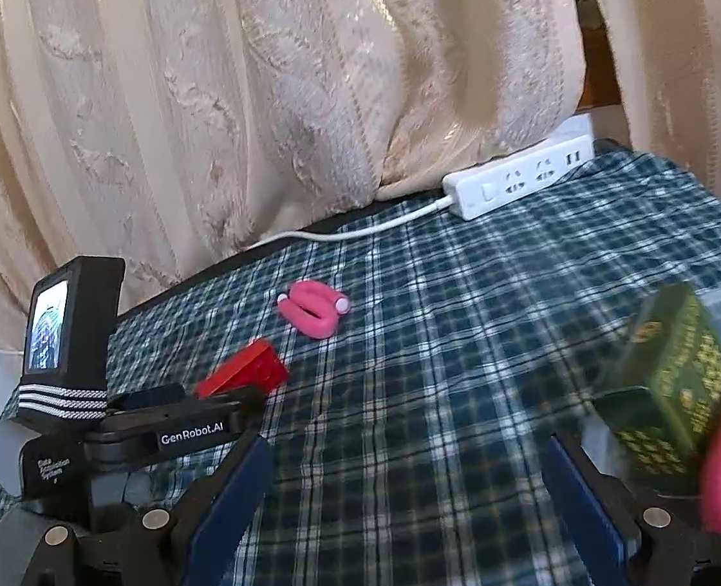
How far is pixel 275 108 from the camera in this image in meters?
0.363

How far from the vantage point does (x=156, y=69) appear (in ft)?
1.279

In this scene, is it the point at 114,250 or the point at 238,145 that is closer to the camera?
the point at 238,145

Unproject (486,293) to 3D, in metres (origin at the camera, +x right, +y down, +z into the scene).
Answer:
(0.092, 0.000, 0.279)

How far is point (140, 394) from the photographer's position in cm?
25.6

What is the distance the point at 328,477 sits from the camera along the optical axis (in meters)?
0.202

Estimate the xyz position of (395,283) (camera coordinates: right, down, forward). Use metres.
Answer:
(0.030, -0.008, 0.338)

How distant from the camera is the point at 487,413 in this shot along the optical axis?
19.6 centimetres

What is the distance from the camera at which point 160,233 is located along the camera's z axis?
52.3 centimetres

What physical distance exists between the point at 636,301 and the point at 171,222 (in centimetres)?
54.7

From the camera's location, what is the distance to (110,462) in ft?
0.448

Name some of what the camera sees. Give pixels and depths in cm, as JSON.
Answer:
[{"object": "green box", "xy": [674, 384], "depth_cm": 10.3}]

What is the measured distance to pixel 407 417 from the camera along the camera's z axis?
21.6 cm

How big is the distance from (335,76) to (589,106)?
34.4 centimetres

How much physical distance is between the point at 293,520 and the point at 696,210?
40.2cm

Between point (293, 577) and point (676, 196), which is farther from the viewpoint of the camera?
point (676, 196)

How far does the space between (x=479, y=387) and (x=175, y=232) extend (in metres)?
0.476

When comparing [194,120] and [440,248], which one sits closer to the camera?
[440,248]
